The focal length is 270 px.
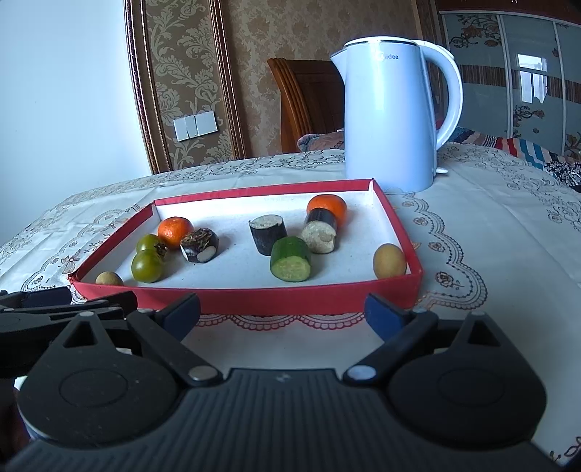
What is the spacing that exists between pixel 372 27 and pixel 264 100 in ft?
3.833

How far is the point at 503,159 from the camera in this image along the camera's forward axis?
1.529 ft

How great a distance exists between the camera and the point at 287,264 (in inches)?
8.19

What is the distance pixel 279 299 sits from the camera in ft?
0.590

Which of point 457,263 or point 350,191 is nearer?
point 457,263

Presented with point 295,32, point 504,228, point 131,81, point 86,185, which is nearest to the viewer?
point 504,228

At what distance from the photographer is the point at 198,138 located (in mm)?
1011

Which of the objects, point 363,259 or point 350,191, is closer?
point 363,259

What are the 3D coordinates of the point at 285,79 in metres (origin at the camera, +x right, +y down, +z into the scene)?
(0.019, -0.693, 1.119)

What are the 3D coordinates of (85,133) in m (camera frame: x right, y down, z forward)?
(-0.753, -0.370, 0.795)

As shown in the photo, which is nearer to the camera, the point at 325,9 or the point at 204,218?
the point at 204,218

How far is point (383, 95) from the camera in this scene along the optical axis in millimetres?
324

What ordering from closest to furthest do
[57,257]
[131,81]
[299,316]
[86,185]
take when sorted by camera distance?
[299,316], [57,257], [131,81], [86,185]

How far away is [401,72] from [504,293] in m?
0.301

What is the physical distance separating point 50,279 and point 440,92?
3.205 metres

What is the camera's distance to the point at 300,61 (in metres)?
1.187

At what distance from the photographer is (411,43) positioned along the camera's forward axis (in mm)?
280

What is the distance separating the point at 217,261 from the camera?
27.0 cm

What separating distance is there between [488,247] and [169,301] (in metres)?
0.305

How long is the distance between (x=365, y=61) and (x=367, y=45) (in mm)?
25

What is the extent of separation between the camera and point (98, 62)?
702mm

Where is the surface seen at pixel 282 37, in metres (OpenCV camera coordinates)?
(0.008, -0.977, 1.127)

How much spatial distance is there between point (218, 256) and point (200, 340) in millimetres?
112
